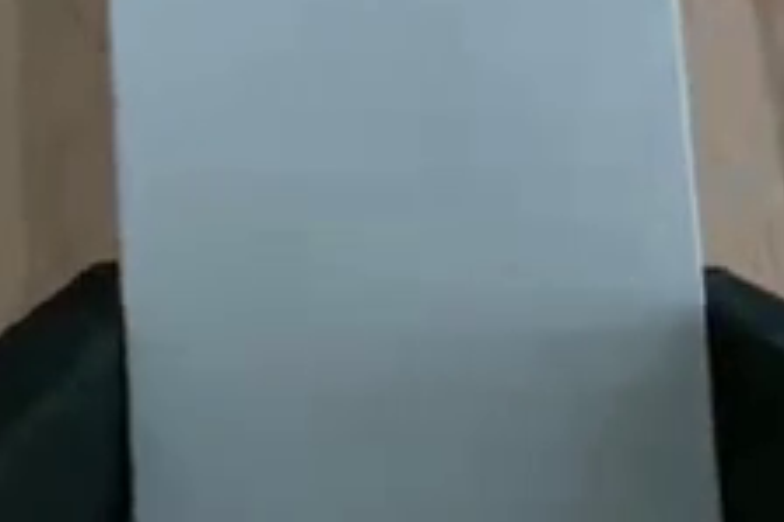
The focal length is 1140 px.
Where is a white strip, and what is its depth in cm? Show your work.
Pixel: (428, 520)
Opposite edges: (120, 134), (679, 108)
Span in pixels = sqrt((679 - 120)^2 + (134 - 108)^2) = 560 px
Actual span ≈ 4.5 cm
Distance from the camera = focal length * actual span / span in pixels = 1140 * 4.5 / 560 = 9.2 cm
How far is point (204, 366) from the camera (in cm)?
9.2
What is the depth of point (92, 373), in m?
0.083
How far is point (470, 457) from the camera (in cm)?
9.2
